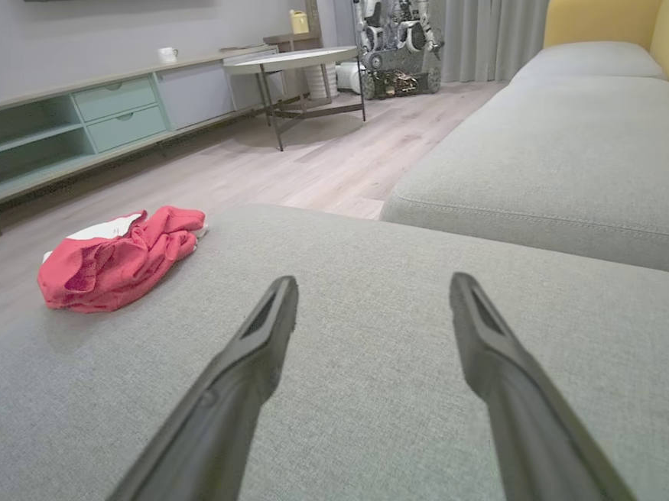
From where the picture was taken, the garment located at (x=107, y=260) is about 38.8 centimetres away.
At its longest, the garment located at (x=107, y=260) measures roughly 20.2 centimetres.
